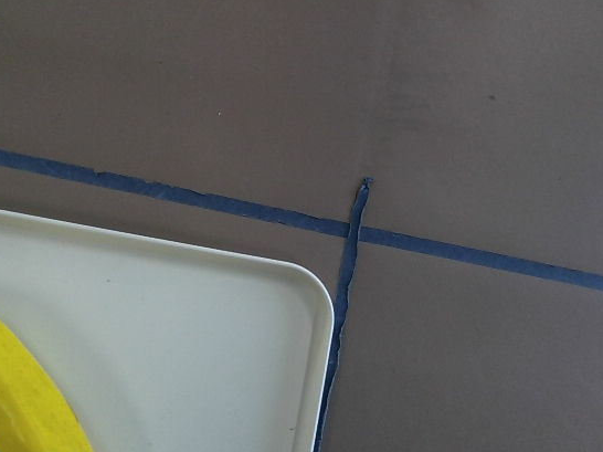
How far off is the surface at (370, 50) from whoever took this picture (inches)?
13.9 in
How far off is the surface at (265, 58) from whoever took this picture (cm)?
34.3 cm
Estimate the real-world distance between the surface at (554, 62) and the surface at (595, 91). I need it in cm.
3.6 cm
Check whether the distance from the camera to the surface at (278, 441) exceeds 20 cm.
yes
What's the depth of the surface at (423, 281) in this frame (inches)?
13.3 in
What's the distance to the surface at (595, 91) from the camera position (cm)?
37.3 cm
